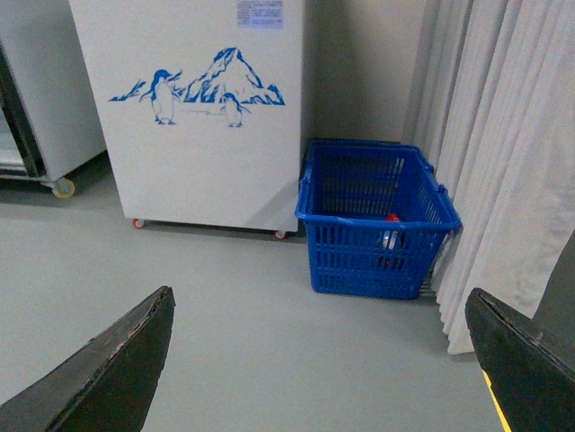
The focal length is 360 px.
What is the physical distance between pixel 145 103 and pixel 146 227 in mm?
427

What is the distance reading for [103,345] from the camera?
76mm

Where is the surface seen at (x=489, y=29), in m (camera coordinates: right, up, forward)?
(0.342, 0.325, 0.602)

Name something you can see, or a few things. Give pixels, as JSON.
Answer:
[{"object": "drink", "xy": [391, 236]}]

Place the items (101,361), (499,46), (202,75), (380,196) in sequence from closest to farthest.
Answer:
(101,361) < (499,46) < (202,75) < (380,196)

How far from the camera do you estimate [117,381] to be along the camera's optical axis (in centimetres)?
7.3

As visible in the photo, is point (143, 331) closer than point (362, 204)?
Yes

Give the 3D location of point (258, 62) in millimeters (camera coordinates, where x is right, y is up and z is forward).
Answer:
(-63, 337, 762)

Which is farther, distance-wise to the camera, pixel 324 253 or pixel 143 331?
pixel 324 253

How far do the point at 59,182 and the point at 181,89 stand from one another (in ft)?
2.082

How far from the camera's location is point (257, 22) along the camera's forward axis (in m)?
0.725

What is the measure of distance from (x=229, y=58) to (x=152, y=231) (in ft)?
1.931

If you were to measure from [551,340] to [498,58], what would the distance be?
64.9cm

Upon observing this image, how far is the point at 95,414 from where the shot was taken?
0.222 ft

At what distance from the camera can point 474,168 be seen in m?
0.657

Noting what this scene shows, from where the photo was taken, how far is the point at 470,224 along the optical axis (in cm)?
66.3

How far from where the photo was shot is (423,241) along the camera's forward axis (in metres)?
0.761

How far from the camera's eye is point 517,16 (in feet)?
1.731
